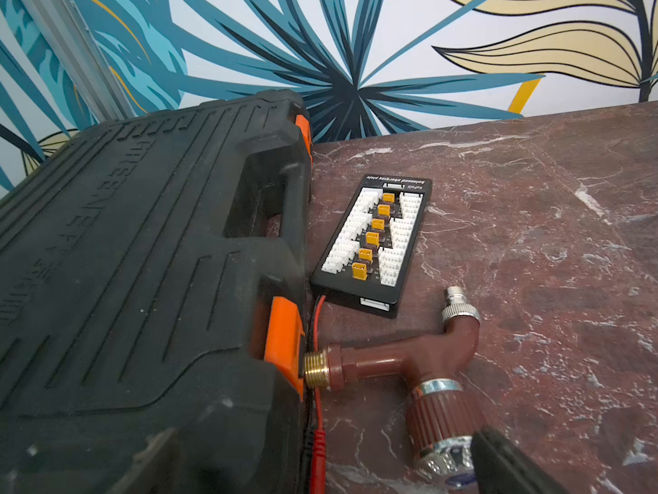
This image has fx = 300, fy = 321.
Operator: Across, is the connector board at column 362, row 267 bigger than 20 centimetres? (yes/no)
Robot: No.
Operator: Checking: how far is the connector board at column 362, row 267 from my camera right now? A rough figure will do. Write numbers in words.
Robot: Twenty-three centimetres.
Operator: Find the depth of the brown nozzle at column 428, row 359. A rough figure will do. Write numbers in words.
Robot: Seventeen centimetres.
